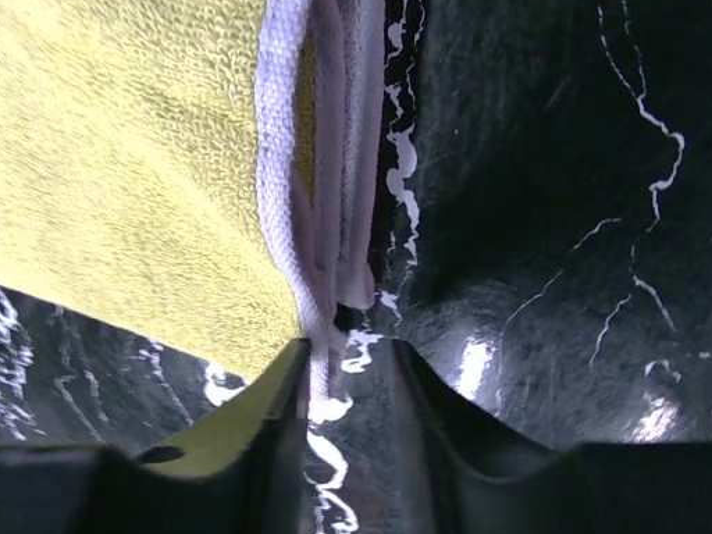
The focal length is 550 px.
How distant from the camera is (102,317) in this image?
185 mm

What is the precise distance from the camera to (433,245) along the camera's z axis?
0.462 feet

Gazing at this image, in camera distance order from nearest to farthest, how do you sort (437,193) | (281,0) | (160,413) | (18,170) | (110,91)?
(281,0) < (110,91) < (437,193) < (18,170) < (160,413)

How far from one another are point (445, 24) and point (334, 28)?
22mm

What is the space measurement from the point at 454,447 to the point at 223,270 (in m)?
0.09

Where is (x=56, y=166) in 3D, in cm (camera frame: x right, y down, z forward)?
(-8.3, -2.8, 15.0)

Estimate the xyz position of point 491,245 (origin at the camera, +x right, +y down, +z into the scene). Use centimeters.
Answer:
(3.3, -0.5, 13.4)

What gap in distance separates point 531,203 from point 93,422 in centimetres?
25.8

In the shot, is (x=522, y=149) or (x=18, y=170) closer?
(x=522, y=149)

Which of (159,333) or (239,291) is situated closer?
(239,291)

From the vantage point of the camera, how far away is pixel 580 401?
0.15 m

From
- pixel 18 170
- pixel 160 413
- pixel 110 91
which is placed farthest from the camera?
pixel 160 413

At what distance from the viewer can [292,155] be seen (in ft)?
0.34

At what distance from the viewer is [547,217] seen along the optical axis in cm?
12.5

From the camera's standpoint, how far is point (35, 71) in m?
0.13

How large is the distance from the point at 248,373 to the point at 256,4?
4.46 inches

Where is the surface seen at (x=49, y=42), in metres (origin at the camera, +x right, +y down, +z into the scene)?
(-0.064, -0.047, 0.113)

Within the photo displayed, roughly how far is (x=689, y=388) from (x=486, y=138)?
0.267 feet

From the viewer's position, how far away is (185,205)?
0.14 m

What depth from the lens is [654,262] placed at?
0.12 metres

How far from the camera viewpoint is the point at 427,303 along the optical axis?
15.2 cm

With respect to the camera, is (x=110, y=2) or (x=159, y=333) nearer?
(x=110, y=2)
